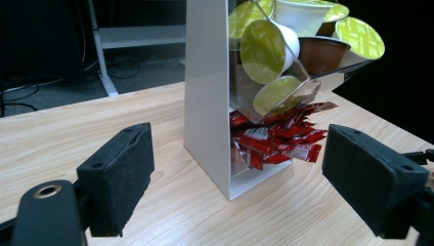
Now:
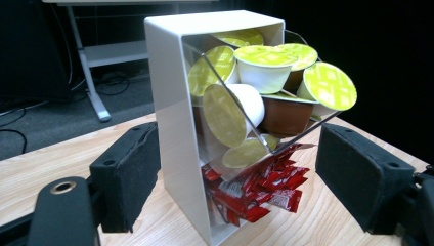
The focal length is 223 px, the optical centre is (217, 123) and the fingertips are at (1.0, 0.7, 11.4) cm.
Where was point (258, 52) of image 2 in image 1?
out of view
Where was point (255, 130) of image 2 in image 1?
[295, 57]
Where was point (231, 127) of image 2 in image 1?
[269, 62]
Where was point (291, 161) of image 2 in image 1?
[309, 123]
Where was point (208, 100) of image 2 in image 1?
[247, 39]
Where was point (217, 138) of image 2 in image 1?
[251, 78]
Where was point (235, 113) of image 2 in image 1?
[276, 45]
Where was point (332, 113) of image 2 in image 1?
[361, 61]
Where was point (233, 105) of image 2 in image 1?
[275, 37]
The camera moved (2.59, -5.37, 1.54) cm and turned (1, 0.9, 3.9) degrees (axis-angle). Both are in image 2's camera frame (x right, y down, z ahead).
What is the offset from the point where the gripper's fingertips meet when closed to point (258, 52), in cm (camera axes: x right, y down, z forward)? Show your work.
In image 1: out of view, so can't triangulate
Depth by eye ~ 18.6 cm
Right of the camera = (x - centre x) * depth / focal length = (258 - 217) * 18.6 / 223 = 3.4 cm
Down from the camera = (y - centre y) * depth / focal length = (52 - 123) * 18.6 / 223 = -5.9 cm
From the fingertips = (right, down, depth) - fingertips = (3.4, -5.9, 18.6) - (1.0, 0.7, 11.4) = (2.4, -6.6, 7.2) cm
Between the fingers? no
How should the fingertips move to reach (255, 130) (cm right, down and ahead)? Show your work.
In image 1: (295, 57)
Lens distortion: small
Without the rotation = (295, 57) rotated by (-1, -0.9, -3.9) degrees = (286, 57)
Disparity in y = 57 - 130 = -73 px
Pixels from centre = 57 - 123 = -66 px
Depth = (focal length * move down - pixels from centre * move ahead) / disparity = (223 * (-5.37) - (-66) * 1.54) / (-73) = (-1197.51 - (-101.64)) / (-73) = -1095.87 / (-73) = 15.0 cm
Right of the camera = (x - centre x) * depth / focal length = (255 - 217) * 15.0 / 223 = 2.6 cm
Down from the camera = (y - centre y) * depth / focal length = (130 - 123) * 15.0 / 223 = 0.5 cm
From the fingertips = (right, down, depth) - fingertips = (2.6, 0.5, 15.0) - (1.0, 0.7, 11.4) = (1.6, -0.2, 3.6) cm
Between the fingers? no
